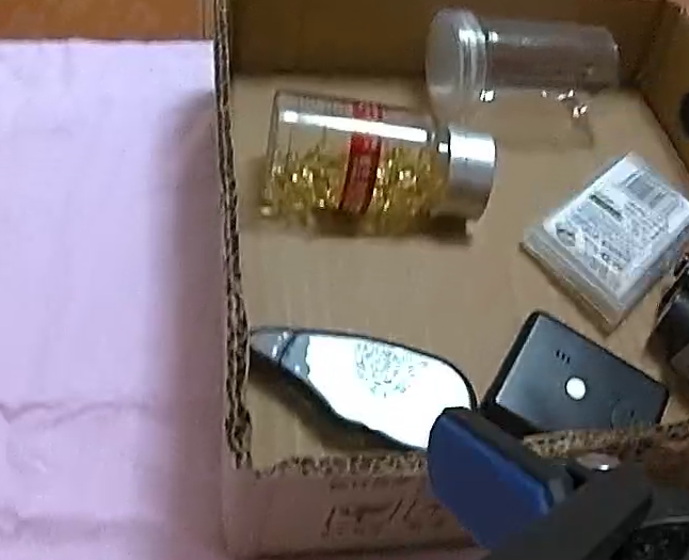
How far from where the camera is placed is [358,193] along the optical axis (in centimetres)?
31.4

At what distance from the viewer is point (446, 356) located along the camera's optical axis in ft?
0.985

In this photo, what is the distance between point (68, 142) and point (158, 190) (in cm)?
5.4

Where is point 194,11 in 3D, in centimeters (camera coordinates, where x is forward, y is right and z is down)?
(44.2, -8.5, -15.8)

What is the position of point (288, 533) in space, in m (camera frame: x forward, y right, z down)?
(0.235, -0.015, 0.078)

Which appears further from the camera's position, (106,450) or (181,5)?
(181,5)

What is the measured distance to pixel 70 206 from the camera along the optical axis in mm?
336

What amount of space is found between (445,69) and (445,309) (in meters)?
0.123

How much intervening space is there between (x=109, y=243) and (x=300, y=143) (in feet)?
0.305

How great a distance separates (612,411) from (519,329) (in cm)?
5.1

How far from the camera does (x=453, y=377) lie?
284 mm

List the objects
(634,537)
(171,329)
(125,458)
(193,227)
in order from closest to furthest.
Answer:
(634,537) → (125,458) → (171,329) → (193,227)

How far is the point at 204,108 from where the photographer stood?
388 mm

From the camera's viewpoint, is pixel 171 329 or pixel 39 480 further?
pixel 171 329

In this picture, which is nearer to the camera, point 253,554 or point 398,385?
point 253,554

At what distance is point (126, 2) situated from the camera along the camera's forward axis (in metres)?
0.438

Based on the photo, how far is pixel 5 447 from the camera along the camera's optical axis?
10.38 inches

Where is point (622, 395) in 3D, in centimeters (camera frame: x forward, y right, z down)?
(29.3, 10.9, 4.5)

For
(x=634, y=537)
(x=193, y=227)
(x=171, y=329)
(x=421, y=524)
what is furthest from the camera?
(x=193, y=227)

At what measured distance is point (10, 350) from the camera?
288 millimetres

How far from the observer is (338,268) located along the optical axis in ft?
1.040

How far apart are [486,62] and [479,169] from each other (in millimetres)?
75

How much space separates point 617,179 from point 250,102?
0.181 metres
